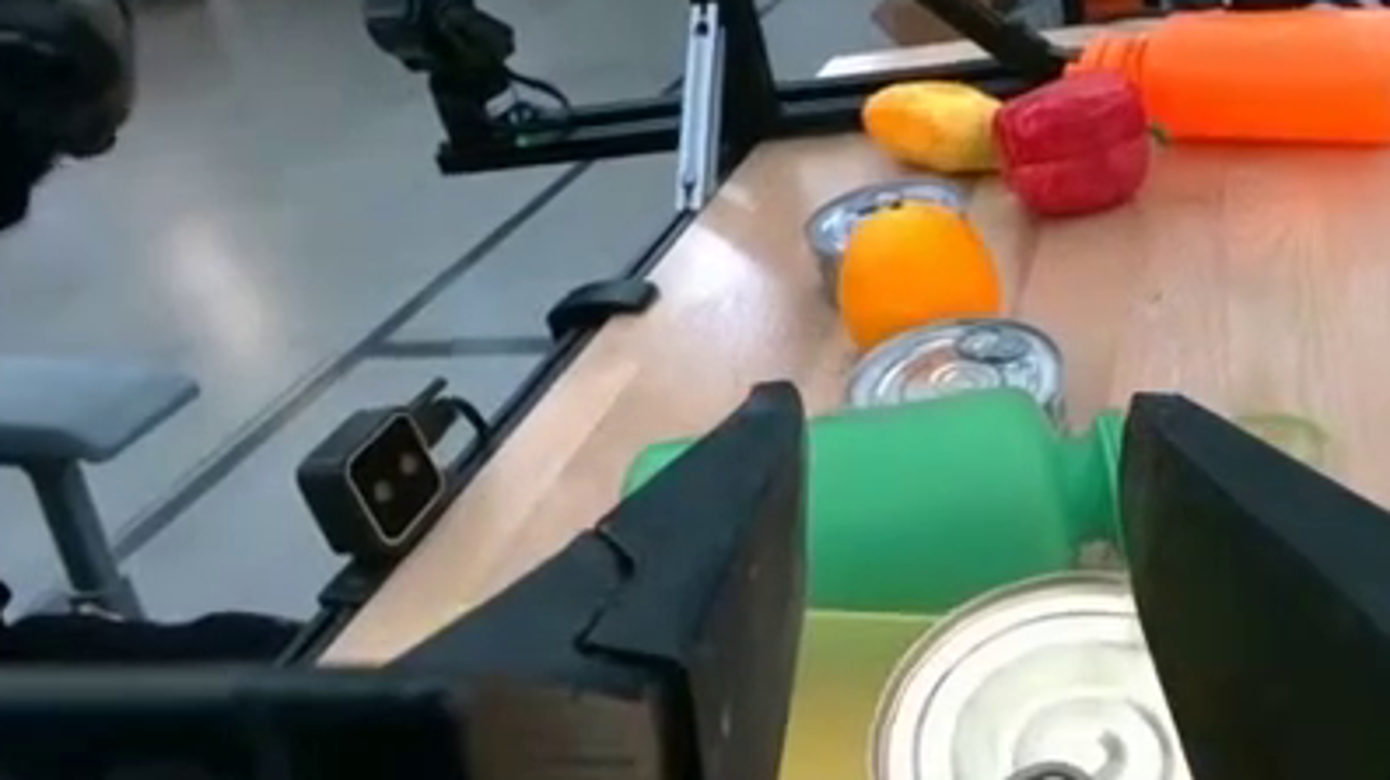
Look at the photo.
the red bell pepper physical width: 79 mm
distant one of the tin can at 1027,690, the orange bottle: the orange bottle
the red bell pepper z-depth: 583 mm
